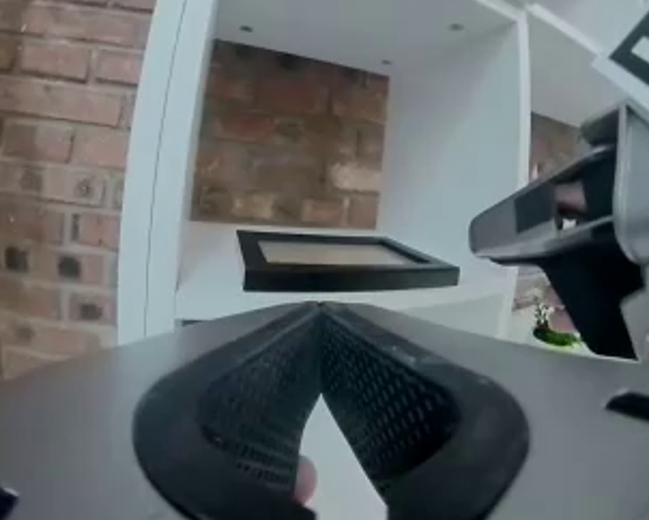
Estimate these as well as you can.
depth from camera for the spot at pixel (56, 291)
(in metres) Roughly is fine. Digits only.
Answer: 0.41
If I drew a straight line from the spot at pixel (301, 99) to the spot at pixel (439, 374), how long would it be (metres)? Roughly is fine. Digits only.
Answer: 0.46
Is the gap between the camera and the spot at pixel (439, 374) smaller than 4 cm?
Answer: No
